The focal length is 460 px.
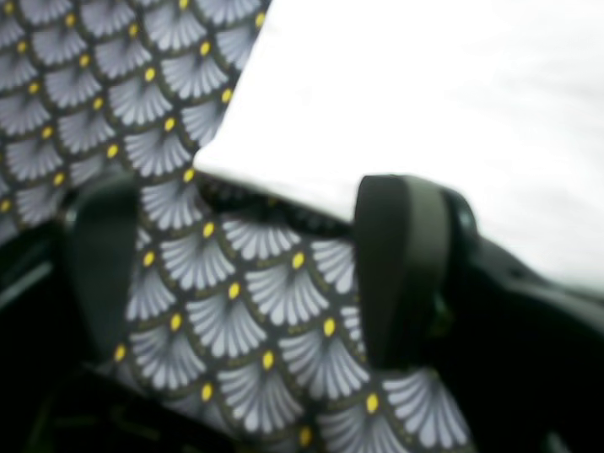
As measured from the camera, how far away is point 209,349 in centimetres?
17.5

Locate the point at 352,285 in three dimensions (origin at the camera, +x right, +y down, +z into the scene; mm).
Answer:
(18, 23, 178)

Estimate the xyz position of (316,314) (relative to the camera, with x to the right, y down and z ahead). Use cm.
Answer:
(0.5, 3.4, 17.7)

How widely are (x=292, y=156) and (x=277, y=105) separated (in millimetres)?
25

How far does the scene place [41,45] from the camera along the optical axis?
0.219 meters

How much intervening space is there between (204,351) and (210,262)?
35mm

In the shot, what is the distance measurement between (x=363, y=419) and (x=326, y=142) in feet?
0.346

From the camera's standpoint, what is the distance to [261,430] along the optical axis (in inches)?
6.54

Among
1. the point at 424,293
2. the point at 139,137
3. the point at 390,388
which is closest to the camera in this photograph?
the point at 424,293

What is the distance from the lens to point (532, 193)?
0.176 metres

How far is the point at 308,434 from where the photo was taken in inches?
6.48

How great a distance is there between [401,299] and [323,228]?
0.102 metres

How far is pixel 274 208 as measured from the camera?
188 mm

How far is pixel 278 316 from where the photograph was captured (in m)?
0.177

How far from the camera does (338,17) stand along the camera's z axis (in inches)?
8.04

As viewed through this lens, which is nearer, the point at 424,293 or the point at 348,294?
the point at 424,293

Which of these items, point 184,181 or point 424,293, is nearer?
point 424,293

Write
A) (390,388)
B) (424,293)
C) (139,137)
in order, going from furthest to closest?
1. (139,137)
2. (390,388)
3. (424,293)

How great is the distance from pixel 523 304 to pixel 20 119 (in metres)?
0.229

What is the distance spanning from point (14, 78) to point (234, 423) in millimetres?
197

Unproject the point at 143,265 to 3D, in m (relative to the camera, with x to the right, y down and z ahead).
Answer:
(-0.067, 0.017, 0.187)

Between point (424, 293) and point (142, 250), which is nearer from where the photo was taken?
point (424, 293)

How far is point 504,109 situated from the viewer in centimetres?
18.6
